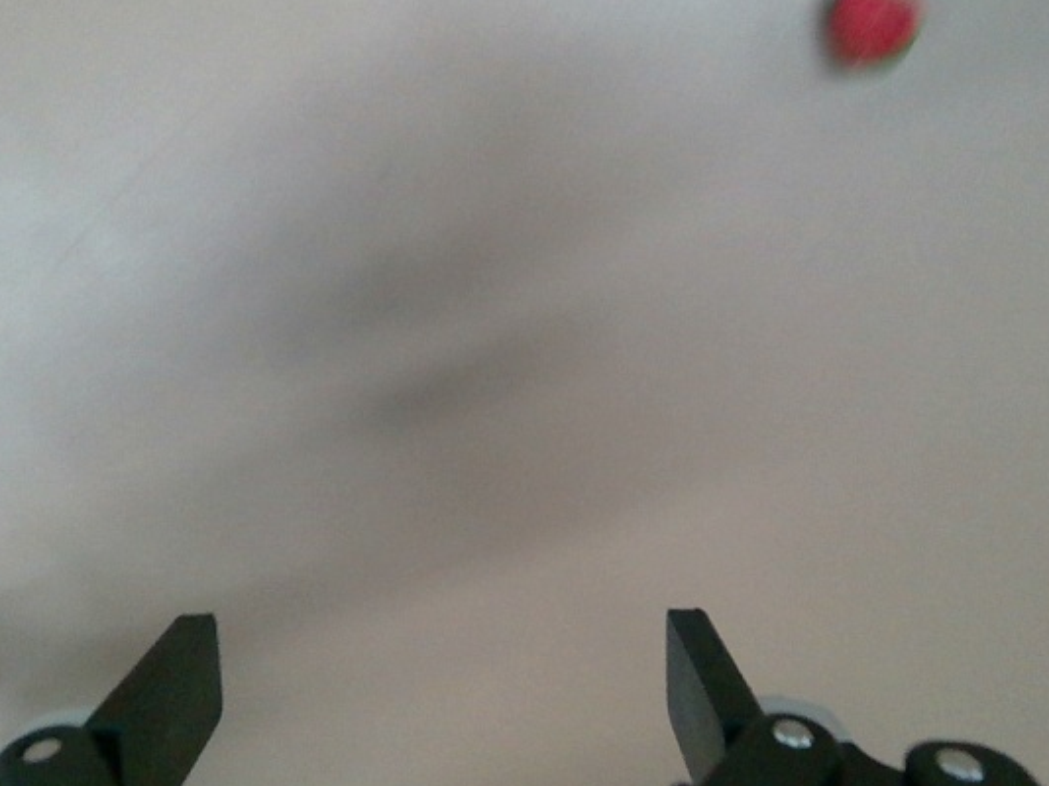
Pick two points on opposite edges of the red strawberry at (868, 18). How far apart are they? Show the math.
True size ≈ 3.4 cm
Opposite edges: (830, 15), (918, 24)
Size in pixels = √((918 - 830)² + (24 - 15)²) = 88 px
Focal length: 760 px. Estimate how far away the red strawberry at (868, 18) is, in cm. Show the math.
Distance from the camera = focal length · true size / size in pixels = 760 · 3.4 / 88 = 29.4 cm
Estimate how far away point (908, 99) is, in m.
0.33
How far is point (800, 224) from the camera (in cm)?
35.4
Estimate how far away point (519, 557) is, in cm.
45.0
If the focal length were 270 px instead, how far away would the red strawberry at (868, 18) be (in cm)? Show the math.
Distance from the camera = focal length · true size / size in pixels = 270 · 3.4 / 88 = 10.4 cm
